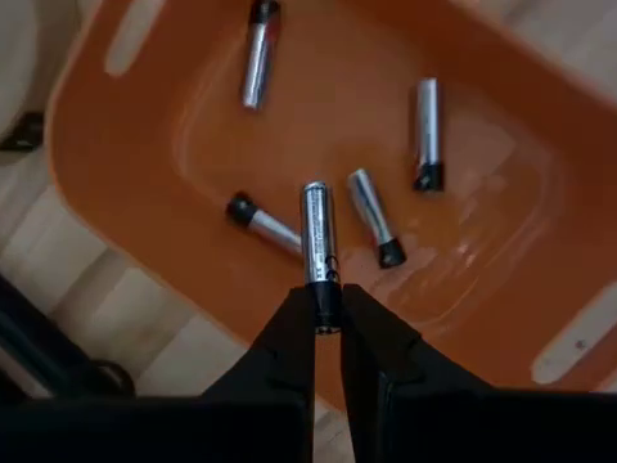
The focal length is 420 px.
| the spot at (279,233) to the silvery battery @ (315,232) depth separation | 0.092 m. |
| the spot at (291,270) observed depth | 0.214 m. |
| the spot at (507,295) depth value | 0.199 m. |
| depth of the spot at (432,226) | 0.209 m. |
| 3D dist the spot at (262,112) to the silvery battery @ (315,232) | 0.114 m. |
